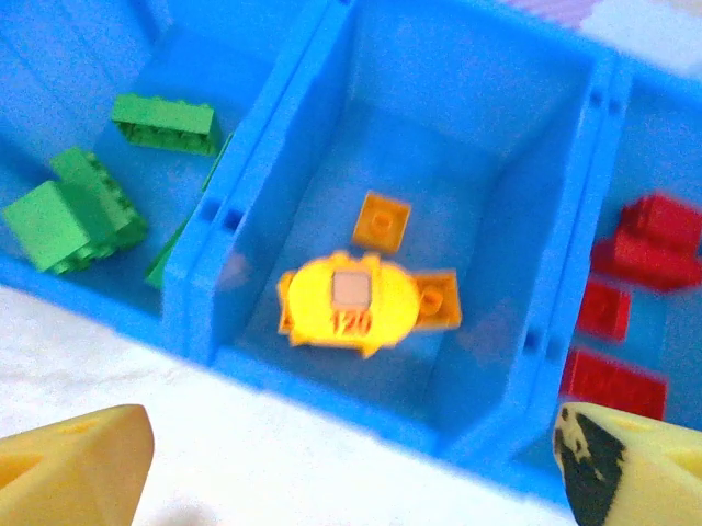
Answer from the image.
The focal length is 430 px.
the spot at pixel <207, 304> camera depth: 18.5 cm
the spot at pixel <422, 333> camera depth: 29.1 cm
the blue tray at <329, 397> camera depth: 22.4 cm
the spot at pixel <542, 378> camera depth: 18.3 cm
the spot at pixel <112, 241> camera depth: 25.2 cm
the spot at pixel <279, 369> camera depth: 22.7 cm
